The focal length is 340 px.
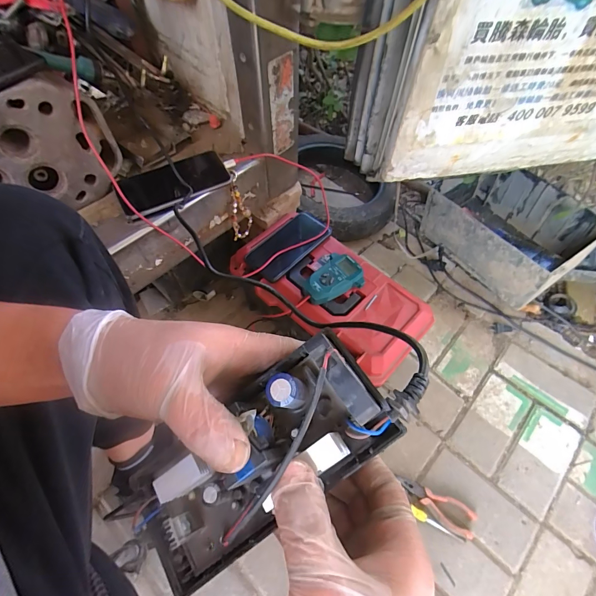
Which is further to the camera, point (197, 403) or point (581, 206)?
point (581, 206)

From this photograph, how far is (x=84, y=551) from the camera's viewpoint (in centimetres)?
31.3

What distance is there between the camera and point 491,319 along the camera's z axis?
2.588 feet

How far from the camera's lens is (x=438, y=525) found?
1.852 ft

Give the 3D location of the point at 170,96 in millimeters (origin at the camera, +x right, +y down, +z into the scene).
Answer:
(-219, -348, 606)

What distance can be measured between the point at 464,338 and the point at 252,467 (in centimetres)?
71.4

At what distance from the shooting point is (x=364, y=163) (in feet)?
1.756

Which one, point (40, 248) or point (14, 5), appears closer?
point (40, 248)

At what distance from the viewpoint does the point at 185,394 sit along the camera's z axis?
6.77 inches

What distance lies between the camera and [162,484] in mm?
190

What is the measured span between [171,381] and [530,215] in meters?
0.938

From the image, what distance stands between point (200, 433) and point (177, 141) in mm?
537

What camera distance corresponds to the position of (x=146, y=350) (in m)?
0.184

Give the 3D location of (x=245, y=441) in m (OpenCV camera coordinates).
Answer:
(-0.026, 0.072, 0.171)

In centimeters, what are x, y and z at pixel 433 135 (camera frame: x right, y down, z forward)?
(18.4, -22.0, 46.5)

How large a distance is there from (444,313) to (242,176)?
0.545m

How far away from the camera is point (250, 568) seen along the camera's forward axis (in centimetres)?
54.2

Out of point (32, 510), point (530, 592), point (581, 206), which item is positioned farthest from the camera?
point (581, 206)

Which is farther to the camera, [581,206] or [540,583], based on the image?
[581,206]

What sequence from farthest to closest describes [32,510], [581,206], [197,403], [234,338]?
[581,206], [32,510], [234,338], [197,403]

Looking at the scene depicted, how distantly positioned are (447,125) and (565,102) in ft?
0.542

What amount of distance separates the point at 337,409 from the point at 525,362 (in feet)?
2.340

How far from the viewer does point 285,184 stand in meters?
0.694
